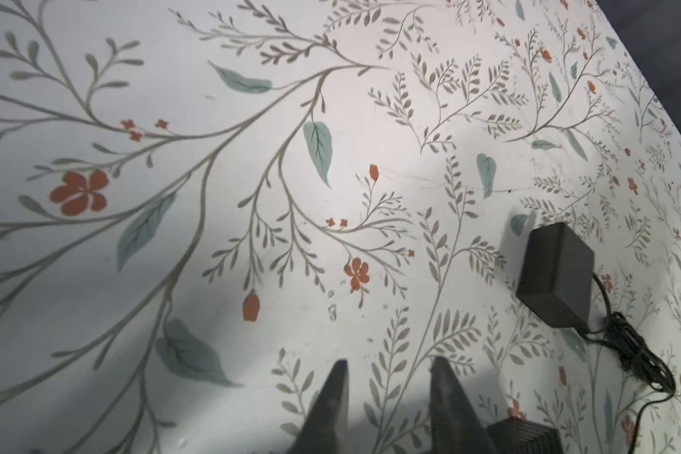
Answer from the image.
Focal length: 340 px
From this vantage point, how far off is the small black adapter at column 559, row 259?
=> Close to 20.2 centimetres.
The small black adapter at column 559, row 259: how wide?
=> About 4.2 centimetres.
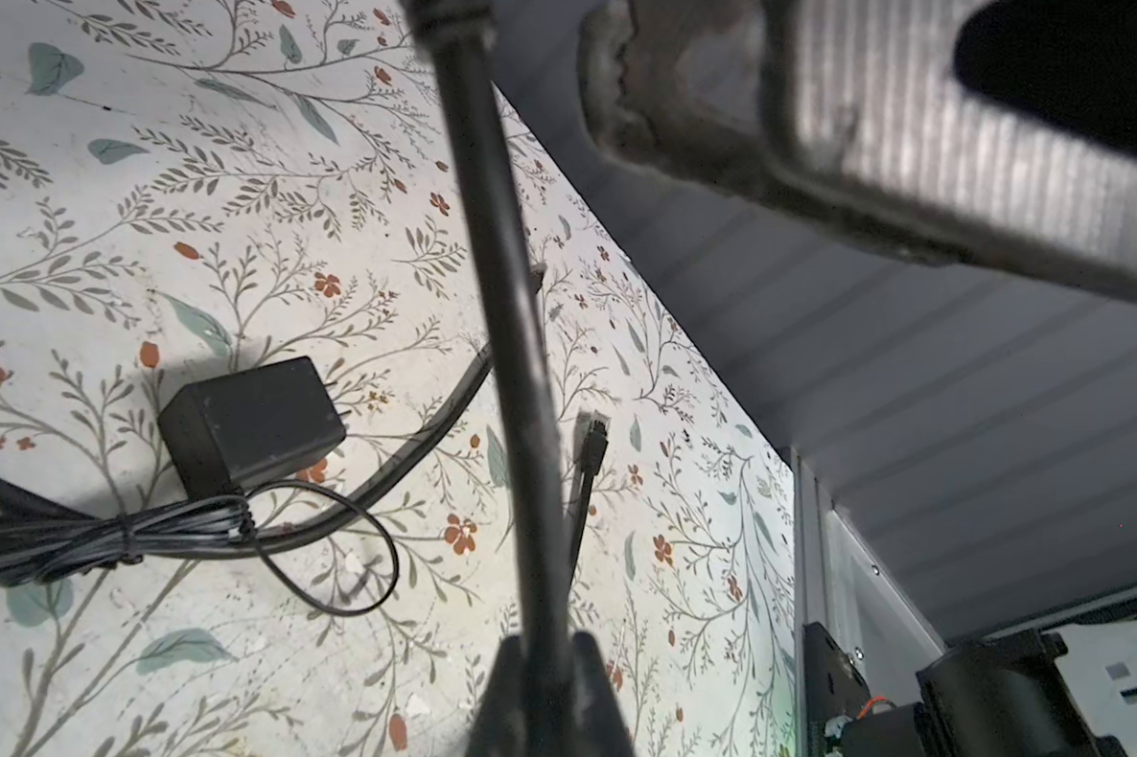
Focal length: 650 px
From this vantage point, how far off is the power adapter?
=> Close to 21.6 centimetres.
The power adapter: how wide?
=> About 3.6 centimetres.
